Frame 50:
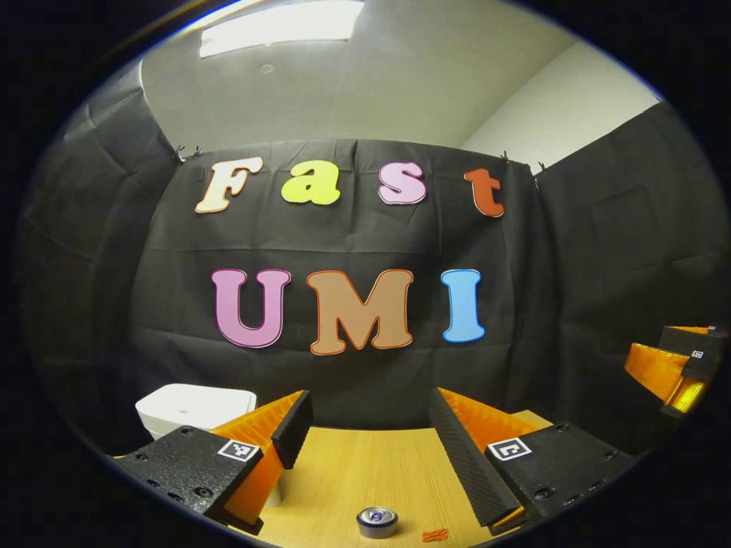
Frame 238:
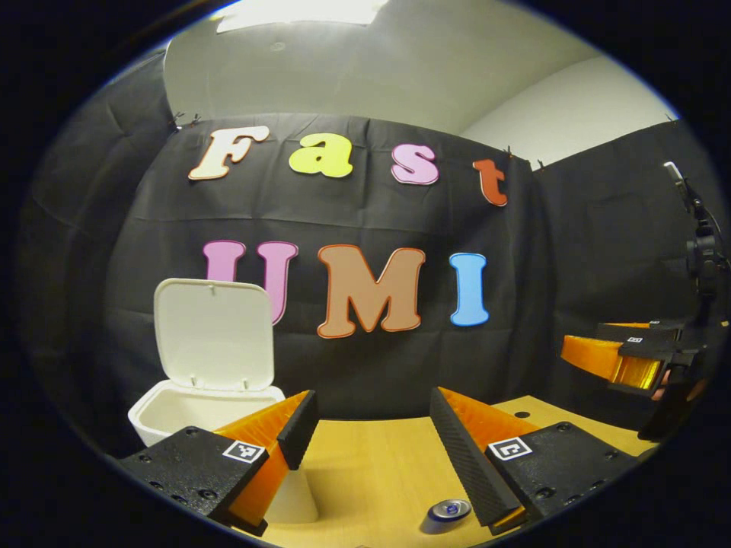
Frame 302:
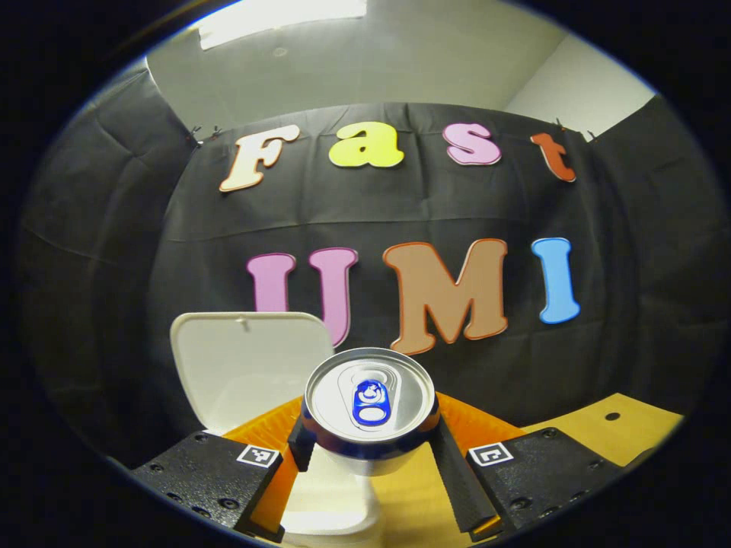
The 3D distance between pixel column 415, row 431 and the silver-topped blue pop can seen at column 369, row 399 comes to 3 cm.
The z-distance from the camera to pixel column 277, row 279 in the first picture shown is 75 cm.
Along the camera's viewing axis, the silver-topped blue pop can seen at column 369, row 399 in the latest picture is 9 cm out.
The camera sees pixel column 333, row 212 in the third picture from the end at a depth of 83 cm.
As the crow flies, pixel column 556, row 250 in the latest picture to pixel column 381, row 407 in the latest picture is 71 cm.
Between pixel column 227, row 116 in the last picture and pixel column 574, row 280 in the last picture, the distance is 272 cm.
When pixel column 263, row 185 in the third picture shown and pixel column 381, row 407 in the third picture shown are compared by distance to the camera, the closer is pixel column 381, row 407 in the third picture shown.
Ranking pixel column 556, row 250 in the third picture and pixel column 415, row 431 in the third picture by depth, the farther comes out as pixel column 556, row 250 in the third picture.
